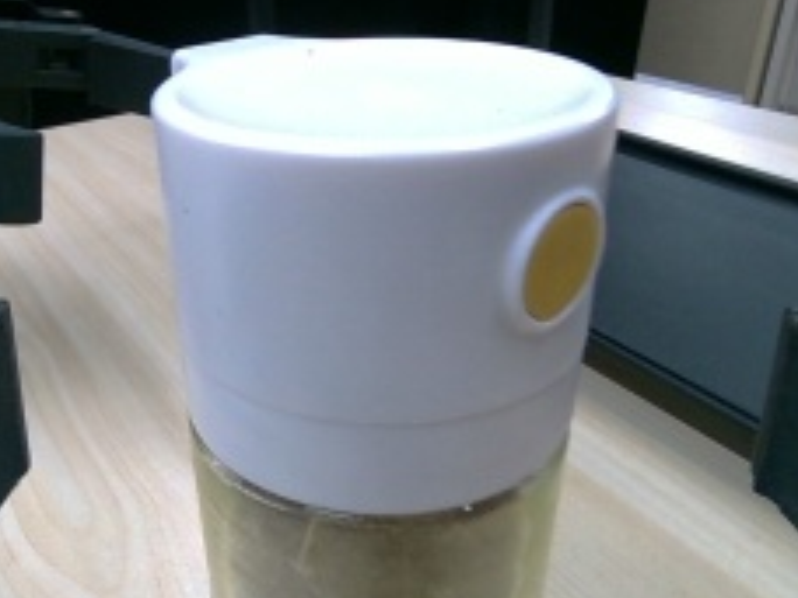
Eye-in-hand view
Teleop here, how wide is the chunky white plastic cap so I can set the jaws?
5.3 cm
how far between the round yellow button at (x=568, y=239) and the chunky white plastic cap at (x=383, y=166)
2.6 cm
